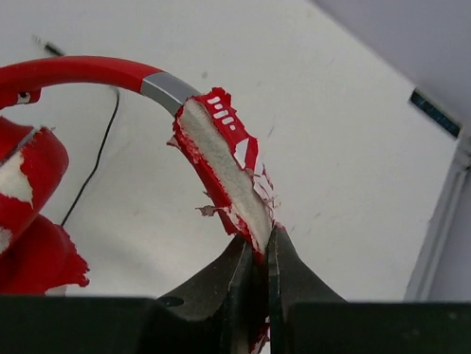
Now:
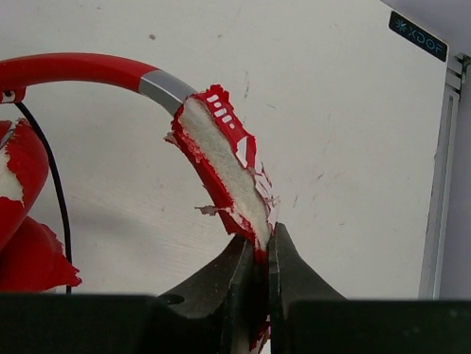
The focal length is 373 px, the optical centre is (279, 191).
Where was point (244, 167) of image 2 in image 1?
moved
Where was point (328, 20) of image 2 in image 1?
[354, 86]
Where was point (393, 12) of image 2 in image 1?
[416, 89]
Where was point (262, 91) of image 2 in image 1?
[284, 133]
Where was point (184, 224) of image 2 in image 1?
[193, 226]
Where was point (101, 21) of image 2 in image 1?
[168, 56]
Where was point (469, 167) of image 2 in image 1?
[463, 237]
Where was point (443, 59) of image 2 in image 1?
[455, 136]
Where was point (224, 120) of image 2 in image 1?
moved
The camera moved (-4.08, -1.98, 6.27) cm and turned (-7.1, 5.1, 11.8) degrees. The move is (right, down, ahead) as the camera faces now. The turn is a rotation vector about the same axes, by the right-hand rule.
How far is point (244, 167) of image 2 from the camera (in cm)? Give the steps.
Match in image 1: it moved, so can't triangulate
Estimated depth ~ 11.6 cm
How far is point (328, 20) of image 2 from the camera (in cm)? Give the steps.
Match in image 1: (354, 86)
Lens distortion: small
Without the rotation = (354, 86) rotated by (7.1, -5.1, -11.8) degrees = (294, 25)
Shift in x = 294 - 328 = -34 px
Pixels from centre = 294 - 279 = 15 px
Depth = (focal length * move right - pixels from centre * move ahead) / shift = (373 * (-4.08) - 15 * 6.27) / (-34) = (-1521.84 - 94.05) / (-34) = -1615.89 / (-34) = 47.5 cm
